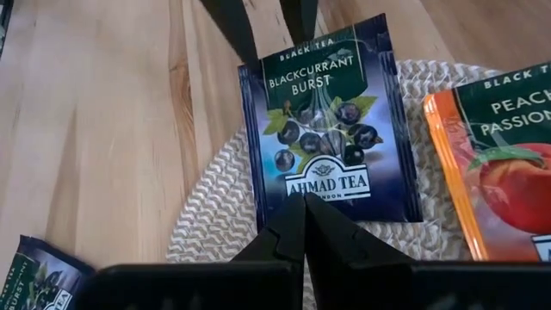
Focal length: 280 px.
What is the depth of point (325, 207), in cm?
9.0
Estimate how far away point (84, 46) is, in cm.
18.8
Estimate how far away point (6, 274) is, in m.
0.16
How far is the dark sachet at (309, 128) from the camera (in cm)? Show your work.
Actual span ≈ 6.0 cm
Edges: (248, 136), (404, 117)
Apparent span = √((404 − 248)² + (136 − 117)²) = 157 px
Distance from the camera = focal length × actual span ÷ apparent span = 280 × 6.0 ÷ 157 = 10.7 cm
